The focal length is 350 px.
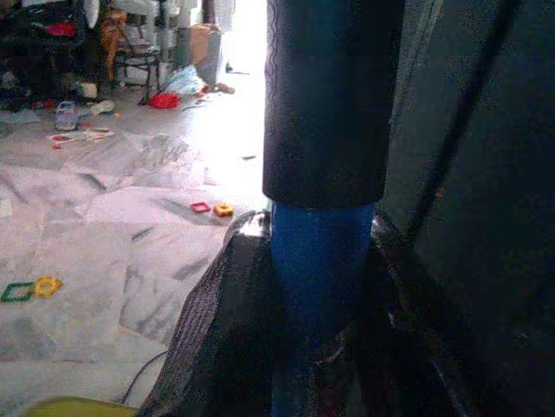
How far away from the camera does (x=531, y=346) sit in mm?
353

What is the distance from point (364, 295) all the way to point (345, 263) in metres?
0.01

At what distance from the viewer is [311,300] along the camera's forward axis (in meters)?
0.07

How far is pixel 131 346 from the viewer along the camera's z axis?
94.7cm

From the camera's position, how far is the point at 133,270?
3.889 feet

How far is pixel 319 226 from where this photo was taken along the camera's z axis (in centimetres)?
6.3

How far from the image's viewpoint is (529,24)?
0.28 metres

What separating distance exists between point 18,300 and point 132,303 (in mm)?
312

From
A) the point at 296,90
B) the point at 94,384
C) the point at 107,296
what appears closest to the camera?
the point at 296,90

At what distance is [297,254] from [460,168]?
0.33 metres

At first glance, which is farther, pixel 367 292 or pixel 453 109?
pixel 453 109

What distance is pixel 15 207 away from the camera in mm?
1390

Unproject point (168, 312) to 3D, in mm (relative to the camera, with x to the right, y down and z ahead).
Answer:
(-327, 320, 1060)

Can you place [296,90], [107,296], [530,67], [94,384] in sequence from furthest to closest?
[107,296]
[94,384]
[530,67]
[296,90]

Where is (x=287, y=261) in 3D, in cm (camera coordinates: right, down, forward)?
(0.2, 1.1, 6.8)

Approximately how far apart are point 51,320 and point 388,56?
117.5 cm

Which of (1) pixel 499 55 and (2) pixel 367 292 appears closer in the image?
(2) pixel 367 292

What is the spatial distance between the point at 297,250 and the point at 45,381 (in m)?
1.04

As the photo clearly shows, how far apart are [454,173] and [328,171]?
13.08 inches

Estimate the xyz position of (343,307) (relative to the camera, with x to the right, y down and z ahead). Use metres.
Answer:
(0.013, 0.020, 0.071)

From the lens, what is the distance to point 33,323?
3.165ft

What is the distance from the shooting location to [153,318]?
1.03 metres

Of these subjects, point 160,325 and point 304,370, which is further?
point 160,325
